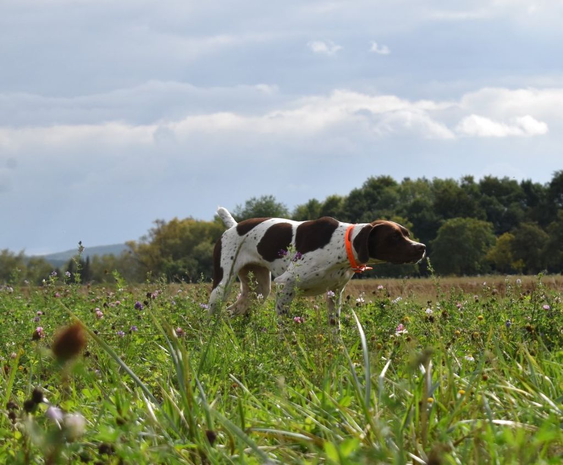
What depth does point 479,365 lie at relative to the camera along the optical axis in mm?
3371

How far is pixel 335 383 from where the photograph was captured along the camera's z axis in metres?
3.73

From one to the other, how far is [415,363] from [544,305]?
5.16m

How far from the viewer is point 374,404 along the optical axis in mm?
3064

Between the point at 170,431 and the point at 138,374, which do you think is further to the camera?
the point at 138,374

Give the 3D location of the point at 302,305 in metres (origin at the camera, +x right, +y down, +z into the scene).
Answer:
(0.18, 0.65, 6.36)

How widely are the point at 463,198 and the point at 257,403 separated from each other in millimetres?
69184

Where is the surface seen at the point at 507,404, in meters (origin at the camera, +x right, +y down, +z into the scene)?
(1.09, 0.83, 3.47)

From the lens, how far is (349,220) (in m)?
67.4

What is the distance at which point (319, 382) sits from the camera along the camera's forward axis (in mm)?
3906

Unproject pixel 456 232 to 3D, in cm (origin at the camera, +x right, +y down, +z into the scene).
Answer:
(1515, 2, 6203)

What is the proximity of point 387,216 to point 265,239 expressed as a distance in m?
61.0

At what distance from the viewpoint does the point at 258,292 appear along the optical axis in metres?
9.03

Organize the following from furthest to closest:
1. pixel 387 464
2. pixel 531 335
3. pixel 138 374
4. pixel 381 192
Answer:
pixel 381 192
pixel 531 335
pixel 138 374
pixel 387 464

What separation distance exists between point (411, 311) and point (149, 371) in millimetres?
3082

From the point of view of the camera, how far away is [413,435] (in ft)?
9.21

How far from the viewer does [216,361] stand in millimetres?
4793

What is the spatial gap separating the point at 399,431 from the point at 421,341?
3268mm

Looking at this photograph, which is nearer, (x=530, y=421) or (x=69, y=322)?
(x=530, y=421)

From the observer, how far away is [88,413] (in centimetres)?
354

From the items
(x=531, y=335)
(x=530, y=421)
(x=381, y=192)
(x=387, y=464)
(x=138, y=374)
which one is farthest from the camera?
(x=381, y=192)

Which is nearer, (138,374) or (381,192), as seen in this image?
(138,374)

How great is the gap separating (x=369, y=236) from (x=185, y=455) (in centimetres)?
506
